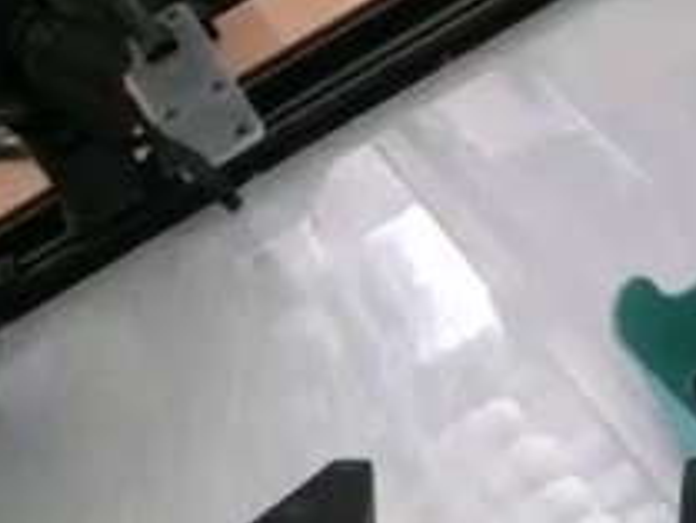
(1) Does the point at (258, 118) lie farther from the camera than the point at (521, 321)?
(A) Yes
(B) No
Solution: A
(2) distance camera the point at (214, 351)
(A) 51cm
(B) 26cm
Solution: A
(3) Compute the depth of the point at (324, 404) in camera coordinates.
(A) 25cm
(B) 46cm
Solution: B
